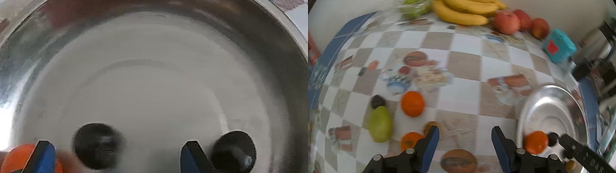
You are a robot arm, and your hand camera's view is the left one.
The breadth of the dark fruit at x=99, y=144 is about 30 mm.
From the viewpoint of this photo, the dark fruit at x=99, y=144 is 149 mm away.
